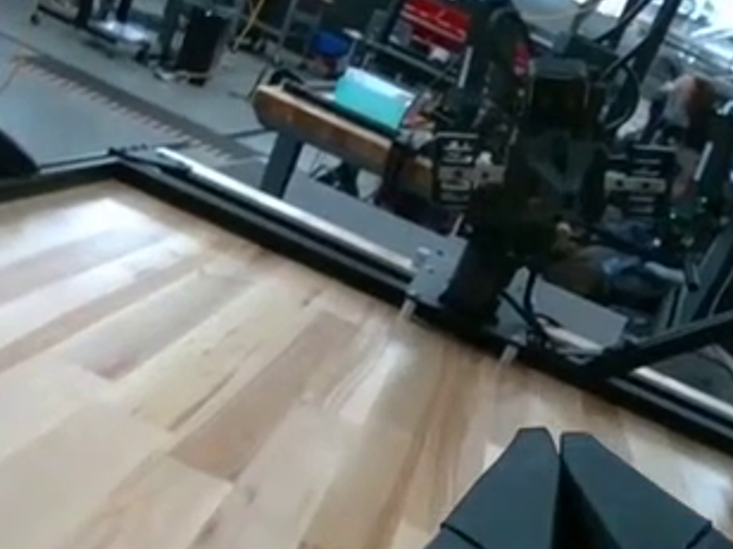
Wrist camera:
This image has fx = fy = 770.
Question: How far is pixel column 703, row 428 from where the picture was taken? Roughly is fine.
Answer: 0.73 meters.

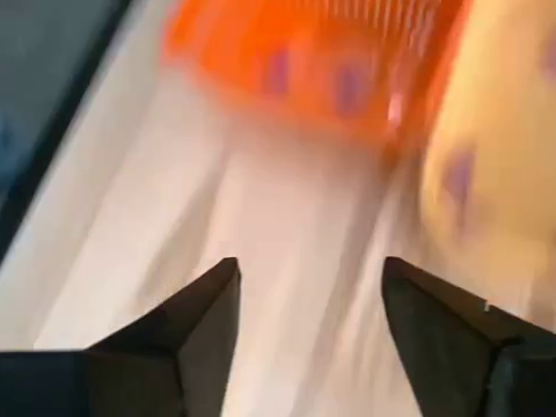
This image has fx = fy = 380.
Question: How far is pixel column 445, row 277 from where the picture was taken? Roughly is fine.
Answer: 0.21 meters.

